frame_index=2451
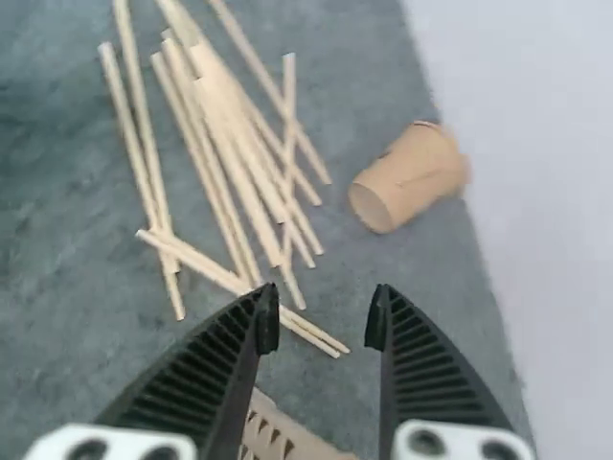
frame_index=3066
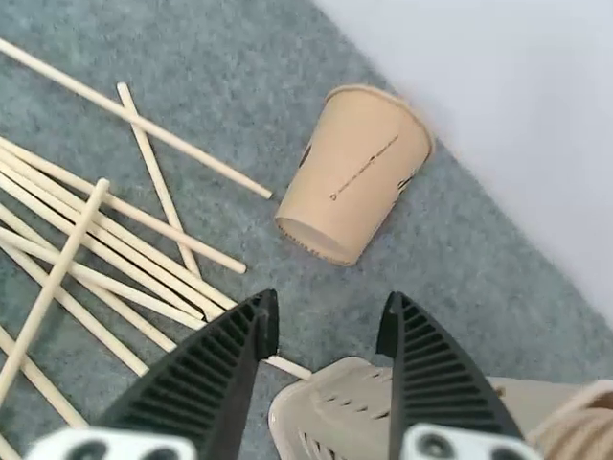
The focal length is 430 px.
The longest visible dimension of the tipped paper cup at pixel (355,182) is 10 centimeters.
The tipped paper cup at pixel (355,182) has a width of 6 centimeters.
